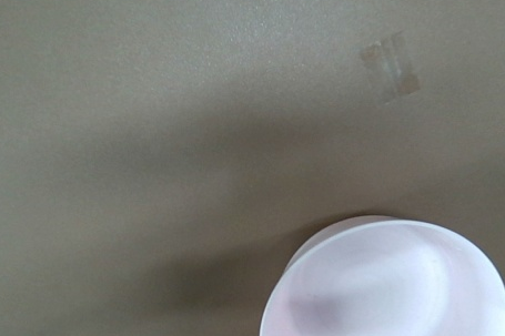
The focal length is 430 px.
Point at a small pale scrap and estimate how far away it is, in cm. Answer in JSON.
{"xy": [387, 61], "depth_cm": 21.4}
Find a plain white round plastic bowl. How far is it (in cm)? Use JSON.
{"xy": [382, 294], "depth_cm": 24.8}
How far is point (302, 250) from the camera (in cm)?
22.2
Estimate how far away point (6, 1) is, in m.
0.198
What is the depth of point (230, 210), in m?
0.234
